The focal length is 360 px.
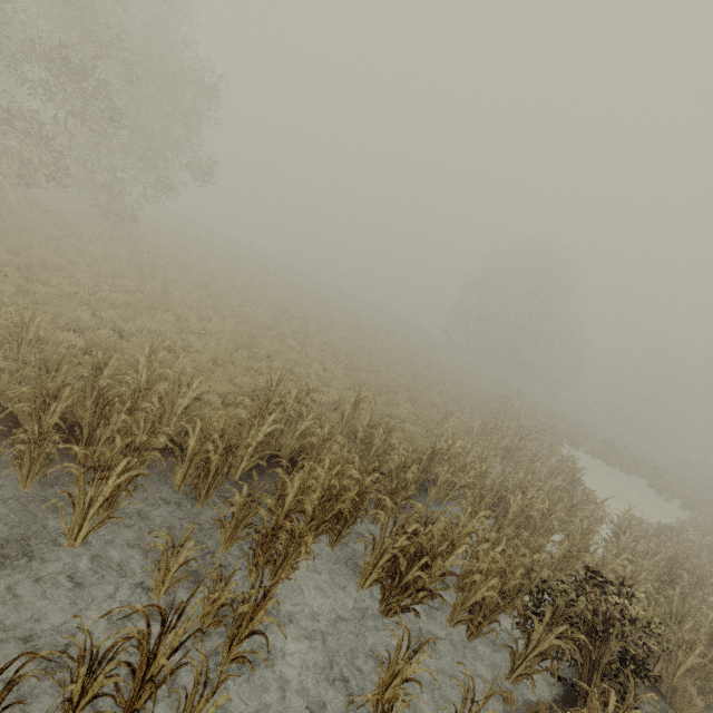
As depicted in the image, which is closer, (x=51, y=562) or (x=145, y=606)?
(x=145, y=606)

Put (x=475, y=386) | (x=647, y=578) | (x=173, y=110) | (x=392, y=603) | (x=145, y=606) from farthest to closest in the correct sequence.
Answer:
(x=475, y=386), (x=173, y=110), (x=647, y=578), (x=392, y=603), (x=145, y=606)

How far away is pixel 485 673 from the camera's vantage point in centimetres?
604

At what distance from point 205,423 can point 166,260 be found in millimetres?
17256

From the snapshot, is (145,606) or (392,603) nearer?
(145,606)

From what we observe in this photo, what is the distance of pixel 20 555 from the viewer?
4445mm

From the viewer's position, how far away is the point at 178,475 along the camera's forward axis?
623 cm

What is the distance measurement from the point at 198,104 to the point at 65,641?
2518 centimetres

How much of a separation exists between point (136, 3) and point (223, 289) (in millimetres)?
18521

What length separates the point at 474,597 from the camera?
6285mm

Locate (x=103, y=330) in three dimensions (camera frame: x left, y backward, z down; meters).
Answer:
(6.73, -9.47, -0.70)

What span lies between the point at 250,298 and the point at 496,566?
19.6 meters

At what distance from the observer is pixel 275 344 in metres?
15.5

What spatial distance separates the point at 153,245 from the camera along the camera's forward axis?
20.8 meters

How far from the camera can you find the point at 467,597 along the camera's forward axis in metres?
6.21

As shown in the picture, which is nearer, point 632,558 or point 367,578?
point 367,578

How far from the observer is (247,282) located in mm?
26109

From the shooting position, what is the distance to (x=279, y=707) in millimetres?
4289

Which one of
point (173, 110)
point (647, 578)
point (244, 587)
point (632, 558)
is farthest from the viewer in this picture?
point (173, 110)

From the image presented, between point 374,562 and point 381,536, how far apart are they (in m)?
0.44

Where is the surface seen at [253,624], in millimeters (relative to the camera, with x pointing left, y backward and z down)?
(1186, -4102, 3083)
